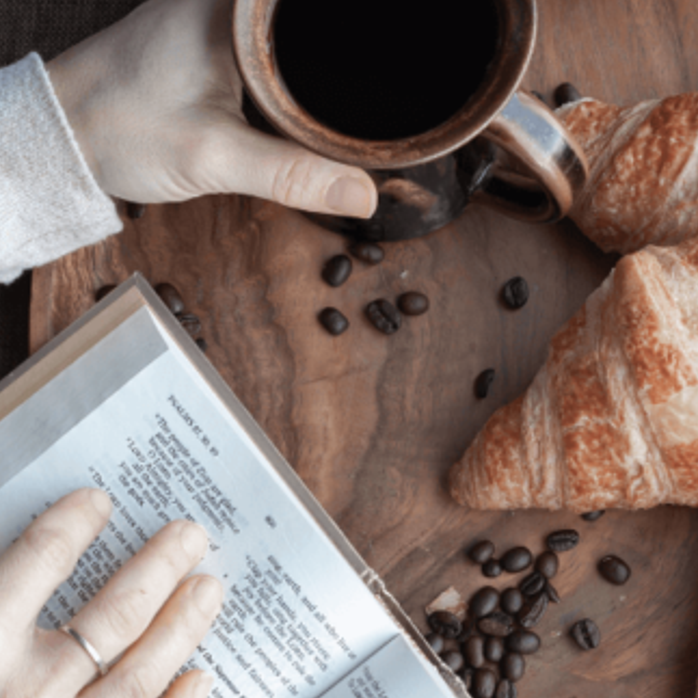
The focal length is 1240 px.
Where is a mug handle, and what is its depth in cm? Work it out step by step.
Position in the image: (532, 163)
Edge pixels: (517, 91), (543, 221)
Span in the image = sqrt((543 - 517)**2 + (221 - 91)**2) = 133 px
True span ~ 3.2 cm
Distance = focal length * true span / span in the image = 1240 * 3.2 / 133 = 29.8 cm
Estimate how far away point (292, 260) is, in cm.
35.7
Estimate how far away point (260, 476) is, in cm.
33.4
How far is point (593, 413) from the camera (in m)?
0.330
